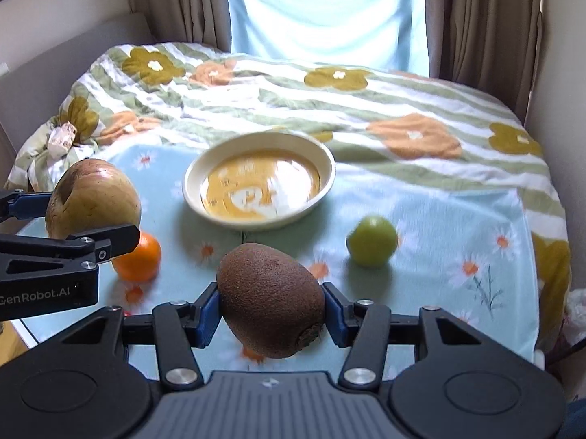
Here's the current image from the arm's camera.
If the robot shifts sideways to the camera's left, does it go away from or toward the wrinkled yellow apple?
toward
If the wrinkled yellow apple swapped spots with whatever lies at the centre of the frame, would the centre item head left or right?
left
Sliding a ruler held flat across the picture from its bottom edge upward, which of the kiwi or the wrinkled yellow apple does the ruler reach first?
the kiwi
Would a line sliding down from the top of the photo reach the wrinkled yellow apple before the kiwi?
yes
